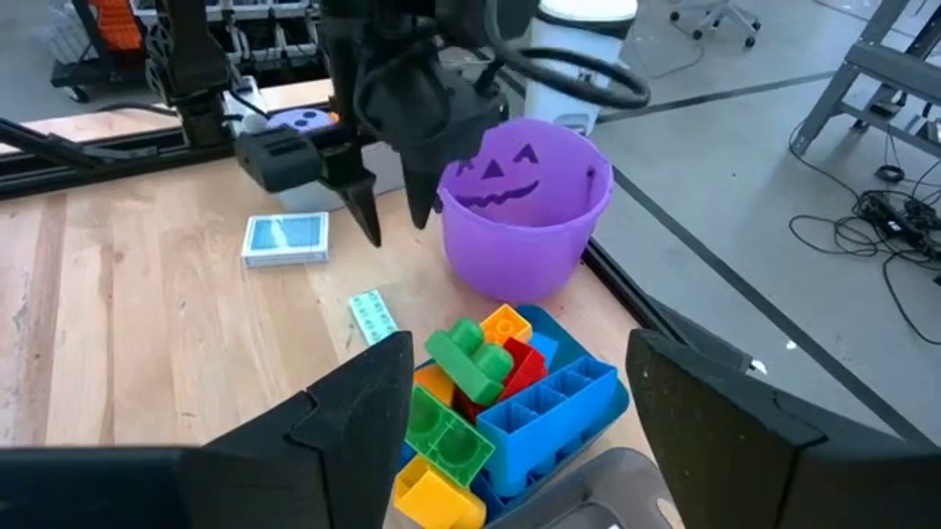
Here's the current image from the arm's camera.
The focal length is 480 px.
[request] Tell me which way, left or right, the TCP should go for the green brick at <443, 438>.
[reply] left
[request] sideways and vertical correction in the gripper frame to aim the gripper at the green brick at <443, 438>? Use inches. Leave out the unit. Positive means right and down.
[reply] (-1.2, 5.9)
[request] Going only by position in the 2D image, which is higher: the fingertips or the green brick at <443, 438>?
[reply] the fingertips
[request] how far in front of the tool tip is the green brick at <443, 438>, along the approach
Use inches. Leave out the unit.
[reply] 5.7
